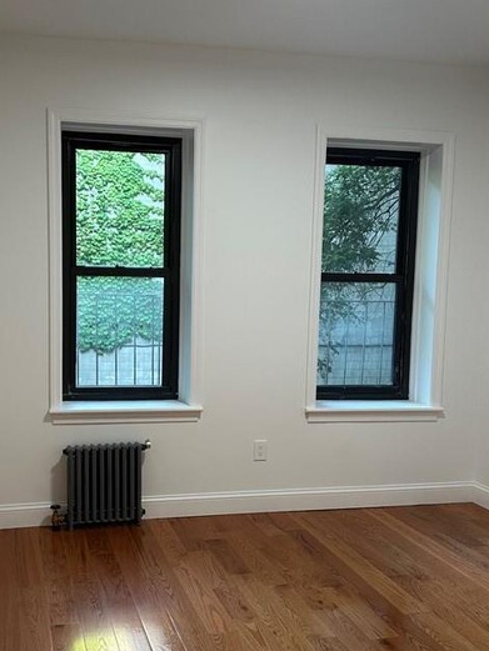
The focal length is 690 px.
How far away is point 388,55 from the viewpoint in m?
4.01

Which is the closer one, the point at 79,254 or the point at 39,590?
the point at 39,590

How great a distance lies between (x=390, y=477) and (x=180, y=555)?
61.5 inches

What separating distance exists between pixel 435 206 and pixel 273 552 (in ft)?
7.51

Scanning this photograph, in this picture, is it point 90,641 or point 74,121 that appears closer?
point 90,641

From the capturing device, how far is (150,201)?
13.1 feet

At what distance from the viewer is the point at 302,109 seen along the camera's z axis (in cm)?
400

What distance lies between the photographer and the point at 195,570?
324 cm

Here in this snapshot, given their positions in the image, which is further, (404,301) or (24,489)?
(404,301)

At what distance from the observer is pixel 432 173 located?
14.3ft

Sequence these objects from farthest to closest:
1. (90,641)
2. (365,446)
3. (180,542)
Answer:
(365,446) → (180,542) → (90,641)

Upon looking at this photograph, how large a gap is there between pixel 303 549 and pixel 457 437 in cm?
141

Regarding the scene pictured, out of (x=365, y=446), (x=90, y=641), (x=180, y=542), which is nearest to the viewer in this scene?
(x=90, y=641)

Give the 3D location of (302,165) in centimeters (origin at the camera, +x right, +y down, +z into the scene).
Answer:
(32, -91, 403)

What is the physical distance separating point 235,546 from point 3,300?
179cm

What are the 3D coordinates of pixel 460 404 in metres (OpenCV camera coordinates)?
(1.34, 0.50, 4.44)

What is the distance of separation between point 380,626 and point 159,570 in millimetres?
1046

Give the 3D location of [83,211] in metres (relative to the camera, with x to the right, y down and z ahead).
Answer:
(-0.92, -0.65, 3.87)

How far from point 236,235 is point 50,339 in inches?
47.1

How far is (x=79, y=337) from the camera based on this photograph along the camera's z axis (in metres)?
3.93

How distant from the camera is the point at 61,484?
374cm

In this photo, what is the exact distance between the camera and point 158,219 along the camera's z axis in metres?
4.03

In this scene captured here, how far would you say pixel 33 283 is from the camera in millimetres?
3632
